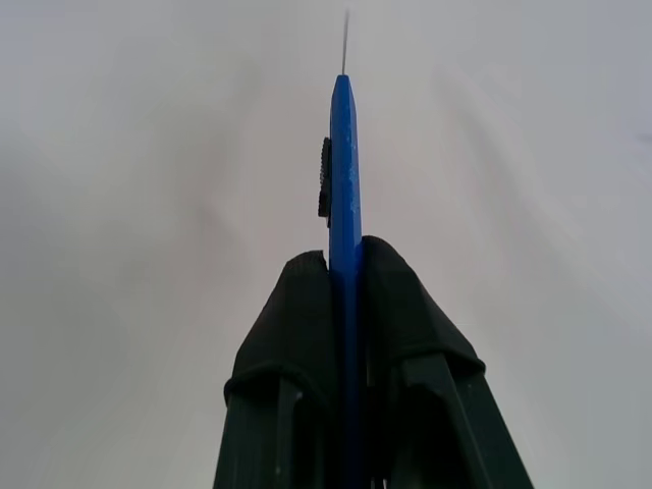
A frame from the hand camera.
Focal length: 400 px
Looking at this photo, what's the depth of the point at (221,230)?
7.3 inches.
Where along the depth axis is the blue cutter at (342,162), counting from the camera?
3.8 inches.
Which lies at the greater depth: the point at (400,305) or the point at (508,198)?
The point at (508,198).
